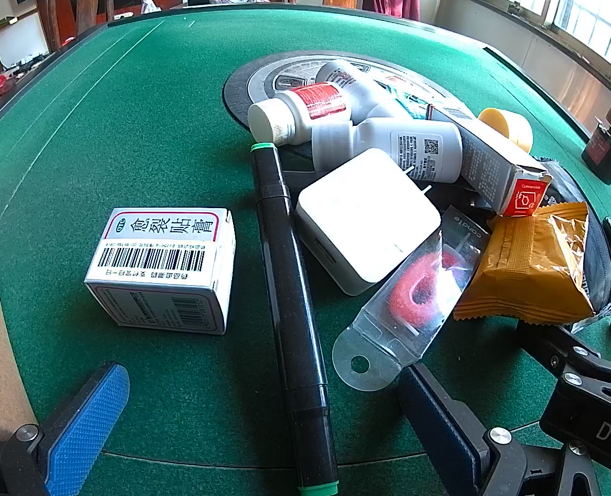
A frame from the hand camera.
The real-world distance between the spot at (354, 50) and the spot at (294, 426) is approximately 39.5 centimetres.
The camera sees the spot at (222, 413) at a depth of 10.0 centimetres.
Looking through the camera, the spot at (293, 476) is about 8.9 centimetres away.
The depth gap between the spot at (294, 426) and the farther spot at (255, 14) is 35.7 centimetres.
Going straight from the spot at (255, 14) to the spot at (332, 149) covers 46.1 centimetres.
